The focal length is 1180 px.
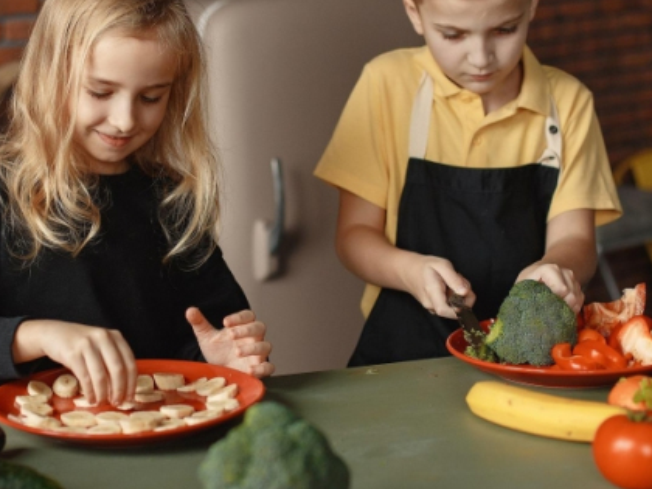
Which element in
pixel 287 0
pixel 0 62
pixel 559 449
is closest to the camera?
pixel 559 449

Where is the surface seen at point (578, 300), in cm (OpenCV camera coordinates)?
(38, 8, 178)

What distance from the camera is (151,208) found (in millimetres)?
1950

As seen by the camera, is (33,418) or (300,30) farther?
(300,30)

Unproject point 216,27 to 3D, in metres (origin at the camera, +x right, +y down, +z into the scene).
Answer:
(-0.27, -0.53, 2.86)

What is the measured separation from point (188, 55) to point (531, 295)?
657 mm

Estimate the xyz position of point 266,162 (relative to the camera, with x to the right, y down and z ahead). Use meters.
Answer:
(-0.15, -0.20, 2.91)

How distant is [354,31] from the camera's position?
3.01 m

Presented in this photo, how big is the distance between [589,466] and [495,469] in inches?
4.1

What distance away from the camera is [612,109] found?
504cm

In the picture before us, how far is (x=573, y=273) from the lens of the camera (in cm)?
201

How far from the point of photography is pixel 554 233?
2206 millimetres

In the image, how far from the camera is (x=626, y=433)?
125 cm

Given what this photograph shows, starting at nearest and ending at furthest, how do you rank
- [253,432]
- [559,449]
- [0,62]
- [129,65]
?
[253,432] < [559,449] < [129,65] < [0,62]

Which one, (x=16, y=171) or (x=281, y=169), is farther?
(x=281, y=169)

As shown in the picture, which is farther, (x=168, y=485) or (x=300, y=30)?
(x=300, y=30)

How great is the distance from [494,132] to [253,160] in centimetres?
84

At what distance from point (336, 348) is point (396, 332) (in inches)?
32.6

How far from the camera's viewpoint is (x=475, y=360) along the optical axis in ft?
5.32

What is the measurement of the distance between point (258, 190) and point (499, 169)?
86cm

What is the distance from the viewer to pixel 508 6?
198 cm

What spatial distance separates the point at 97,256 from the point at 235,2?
1186 mm

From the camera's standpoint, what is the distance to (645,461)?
123 cm
